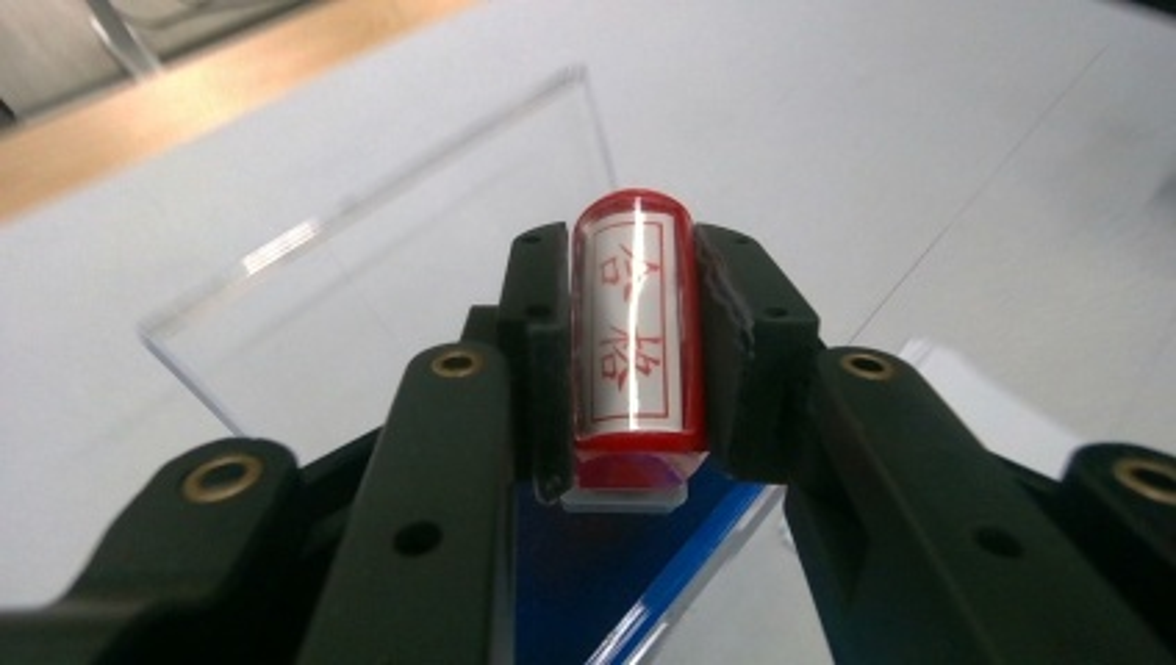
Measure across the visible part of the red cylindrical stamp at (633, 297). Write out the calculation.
Real size ≈ 5.2 cm
Edge pixels: (628, 192), (642, 488)
Size in pixels = √((642 − 628)² + (488 − 192)²) = 296 px
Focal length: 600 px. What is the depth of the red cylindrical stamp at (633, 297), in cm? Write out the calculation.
Distance from the camera = focal length × real size ÷ size in pixels = 600 × 5.2 ÷ 296 = 10.5 cm
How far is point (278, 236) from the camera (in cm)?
26.4
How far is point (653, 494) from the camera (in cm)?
10.7
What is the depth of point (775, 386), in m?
0.085
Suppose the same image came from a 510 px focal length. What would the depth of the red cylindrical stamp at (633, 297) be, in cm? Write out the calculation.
Distance from the camera = focal length × real size ÷ size in pixels = 510 × 5.2 ÷ 296 = 9.0 cm
